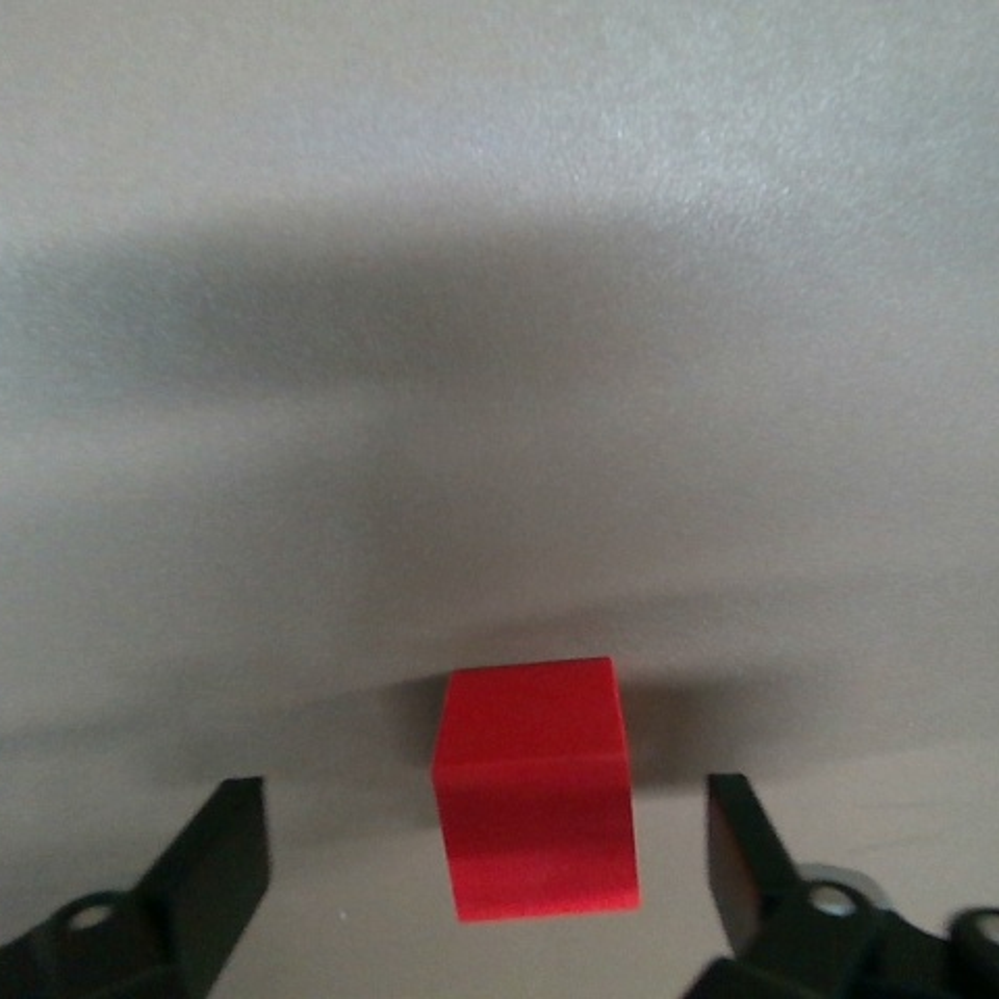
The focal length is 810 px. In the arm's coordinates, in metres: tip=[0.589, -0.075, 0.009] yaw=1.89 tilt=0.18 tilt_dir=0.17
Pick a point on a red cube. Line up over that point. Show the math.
Red cube: at (531, 781)
Spot straight below the gripper: (486, 796)
Error right in the picture ≈ 0.010 m
Error up in the picture ≈ 0.015 m
Picture right, in the arm's axes = (cos(yaw), sin(yaw)) = (cos(1.89), sin(1.89)) = (-0.314, 0.949)
Picture up, in the arm's axes = (-sin(yaw), cos(yaw)) = (-0.949, -0.314)
Move = error right × picture right + error up × picture up = 0.010 × (-0.314, 0.949) + 0.015 × (-0.949, -0.314) = (-0.017, 0.005) m
Target = tip + move = (0.589, -0.075) + (-0.017, 0.005) = (0.572, -0.070) m
Distance to move = √((-0.017)² + 0.005²) = 0.018 m
Lined up before moving (within 0.02 m)? 0.018 < 0.02, so yes
